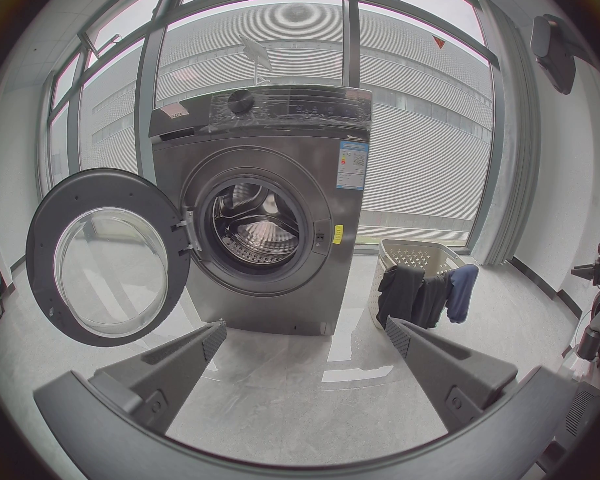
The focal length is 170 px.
Q: Estimate the distance from the camera to the surface at (425, 232).
A: 131.4cm
Q: In this photo, does the surface at (274, 110) lie less than 20cm from the point the shot was taken from?
A: No
Q: dist the surface at (384, 190) to the surface at (208, 230)?
A: 118.6cm
